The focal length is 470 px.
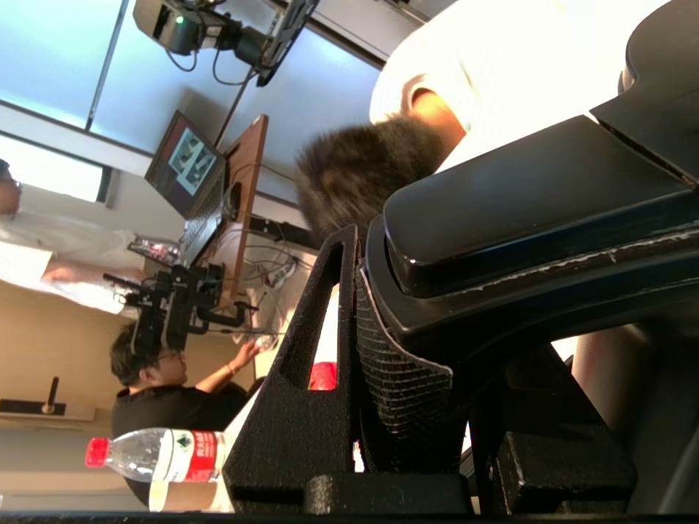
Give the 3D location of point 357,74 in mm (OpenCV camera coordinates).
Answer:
(25, -632, 1594)

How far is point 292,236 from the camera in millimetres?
1531

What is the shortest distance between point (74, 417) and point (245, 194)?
155.4 cm

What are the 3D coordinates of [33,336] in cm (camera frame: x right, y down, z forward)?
(-145.3, 34.3, 219.0)

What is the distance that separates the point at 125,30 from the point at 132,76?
130 millimetres

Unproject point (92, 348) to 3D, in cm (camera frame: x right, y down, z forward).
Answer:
(-124.3, 42.0, 229.9)

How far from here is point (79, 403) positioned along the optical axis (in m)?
2.131

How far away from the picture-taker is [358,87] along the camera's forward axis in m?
1.630

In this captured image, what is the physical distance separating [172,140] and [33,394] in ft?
4.555

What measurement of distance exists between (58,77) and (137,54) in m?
0.238

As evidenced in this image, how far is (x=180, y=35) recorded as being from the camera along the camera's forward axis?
91.4cm

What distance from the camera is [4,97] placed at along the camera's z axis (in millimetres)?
1394

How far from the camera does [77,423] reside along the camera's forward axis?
2.079 meters

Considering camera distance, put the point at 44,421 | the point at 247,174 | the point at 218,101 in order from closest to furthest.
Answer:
the point at 247,174, the point at 218,101, the point at 44,421

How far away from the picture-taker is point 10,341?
6.990 ft

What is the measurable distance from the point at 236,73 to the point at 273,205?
54.3 centimetres

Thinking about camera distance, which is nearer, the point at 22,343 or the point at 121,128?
the point at 121,128

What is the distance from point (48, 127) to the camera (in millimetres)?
1484

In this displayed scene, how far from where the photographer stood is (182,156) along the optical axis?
1.453 meters

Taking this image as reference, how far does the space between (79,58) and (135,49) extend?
0.158m

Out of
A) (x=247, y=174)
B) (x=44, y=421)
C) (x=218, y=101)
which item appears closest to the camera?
(x=247, y=174)

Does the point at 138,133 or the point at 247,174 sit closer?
the point at 247,174
